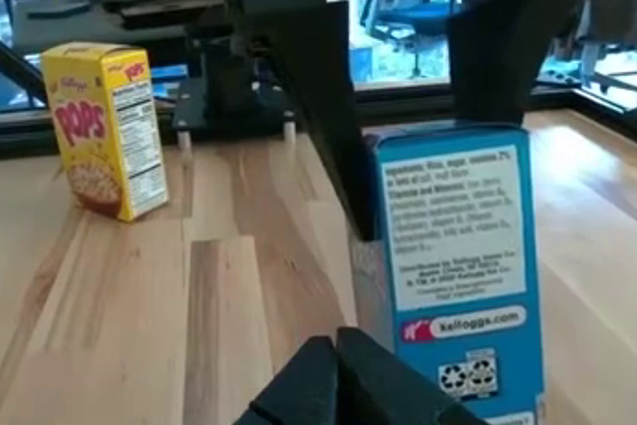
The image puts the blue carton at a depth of 17cm.
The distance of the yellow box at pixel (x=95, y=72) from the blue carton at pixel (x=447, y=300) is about 33cm.
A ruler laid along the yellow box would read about 13cm.
